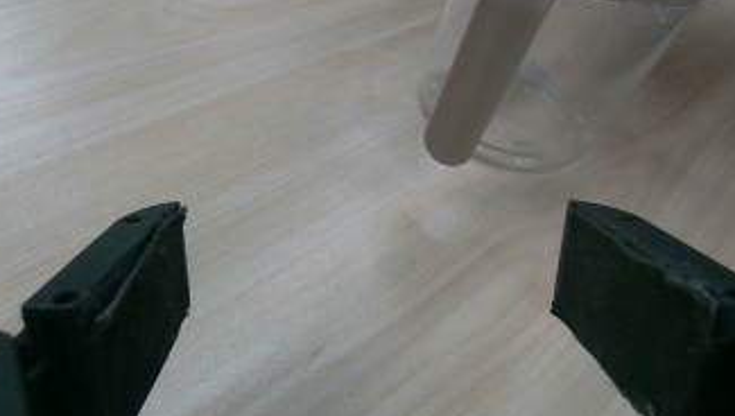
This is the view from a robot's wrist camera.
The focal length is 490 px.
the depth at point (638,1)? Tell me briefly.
In this image, the depth of point (638,1) is roughly 14.1 centimeters.
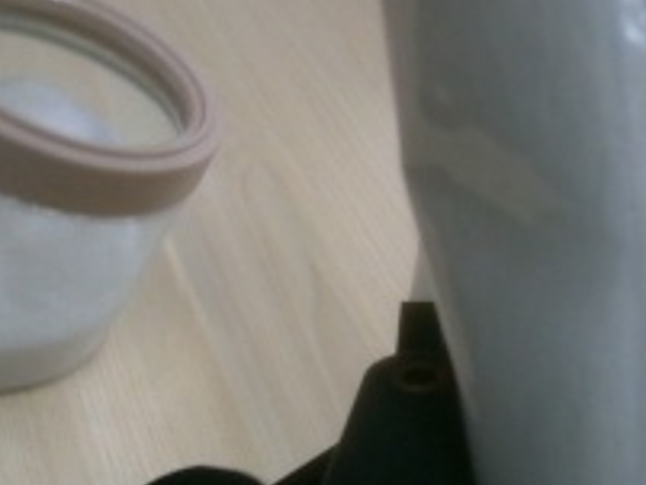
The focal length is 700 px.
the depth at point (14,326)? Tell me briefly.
In this image, the depth of point (14,326) is roughly 20.3 centimeters.
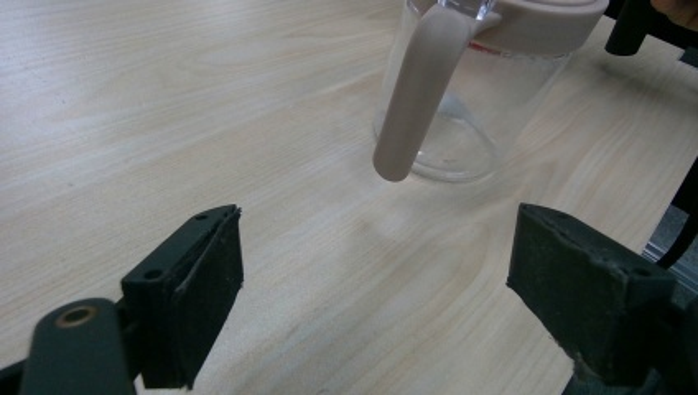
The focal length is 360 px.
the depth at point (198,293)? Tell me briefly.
In this image, the depth of point (198,293) is roughly 7.2 centimeters.
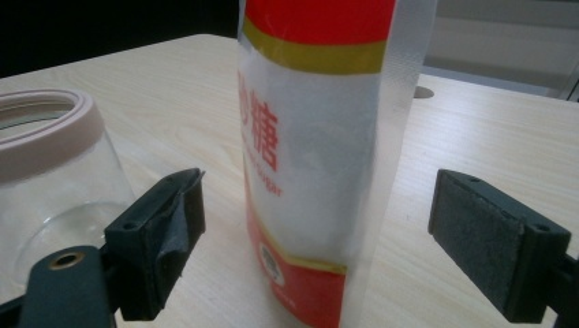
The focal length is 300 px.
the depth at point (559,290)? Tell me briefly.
In this image, the depth of point (559,290) is roughly 6.3 centimeters.
